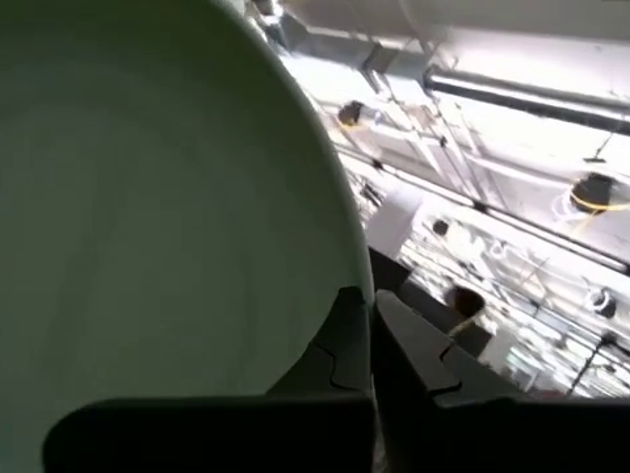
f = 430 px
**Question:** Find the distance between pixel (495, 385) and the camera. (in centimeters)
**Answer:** ~6.1 centimeters

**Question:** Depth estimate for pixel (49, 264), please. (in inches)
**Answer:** ~5.6 inches

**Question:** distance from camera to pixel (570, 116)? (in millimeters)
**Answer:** ~2501 millimeters

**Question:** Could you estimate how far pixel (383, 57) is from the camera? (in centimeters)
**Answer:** ~344.8 centimeters

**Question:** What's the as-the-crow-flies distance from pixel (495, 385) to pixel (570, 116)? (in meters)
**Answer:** ~2.974 meters

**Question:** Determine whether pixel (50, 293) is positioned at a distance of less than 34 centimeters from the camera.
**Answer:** yes

